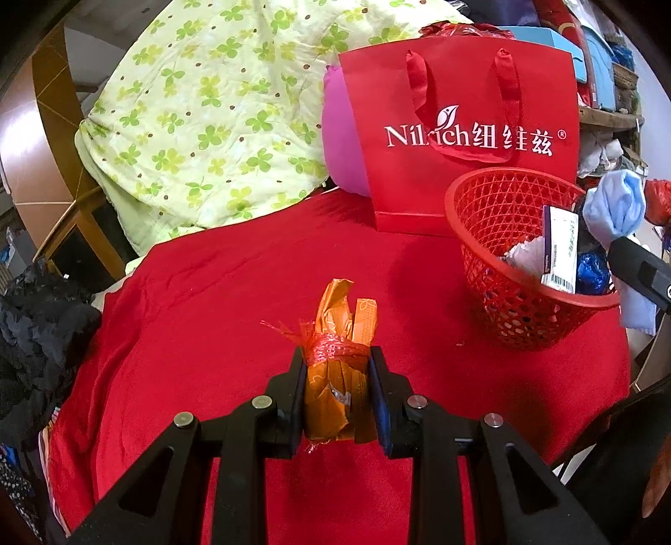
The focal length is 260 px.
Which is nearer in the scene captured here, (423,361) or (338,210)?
(423,361)

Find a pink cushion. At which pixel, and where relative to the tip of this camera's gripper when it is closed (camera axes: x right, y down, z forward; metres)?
[339, 142], offset (0.014, -0.383, 0.420)

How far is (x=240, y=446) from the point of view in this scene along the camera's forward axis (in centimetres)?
5.9

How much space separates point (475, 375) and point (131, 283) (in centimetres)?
80.1

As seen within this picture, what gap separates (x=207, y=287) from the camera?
0.551 metres

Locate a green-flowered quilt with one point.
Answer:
(209, 117)

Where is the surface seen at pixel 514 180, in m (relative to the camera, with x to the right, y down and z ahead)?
(0.247, -0.145, 0.267)

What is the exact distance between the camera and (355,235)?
49.1 centimetres

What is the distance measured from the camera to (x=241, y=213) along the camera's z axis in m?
0.814

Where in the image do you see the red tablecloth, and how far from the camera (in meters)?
(235, 293), 0.489 meters

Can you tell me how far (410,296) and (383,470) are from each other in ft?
0.749

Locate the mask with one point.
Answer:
(617, 206)

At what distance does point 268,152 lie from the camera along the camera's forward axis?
2.728 ft

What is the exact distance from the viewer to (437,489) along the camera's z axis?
0.142ft

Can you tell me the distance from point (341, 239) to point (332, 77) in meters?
0.457

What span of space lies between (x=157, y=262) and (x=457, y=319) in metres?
0.735

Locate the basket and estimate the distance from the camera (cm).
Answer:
(495, 234), 31.8 cm

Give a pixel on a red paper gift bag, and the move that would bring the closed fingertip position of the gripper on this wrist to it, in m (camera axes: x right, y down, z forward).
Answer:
(461, 138), offset (0.183, -0.247, 0.162)

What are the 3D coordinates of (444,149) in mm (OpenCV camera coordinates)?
(156, -194, 302)

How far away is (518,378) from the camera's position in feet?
0.701

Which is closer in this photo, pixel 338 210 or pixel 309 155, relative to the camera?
pixel 338 210

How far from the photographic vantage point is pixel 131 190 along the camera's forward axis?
26.96 inches

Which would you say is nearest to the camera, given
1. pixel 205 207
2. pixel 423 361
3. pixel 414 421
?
pixel 414 421
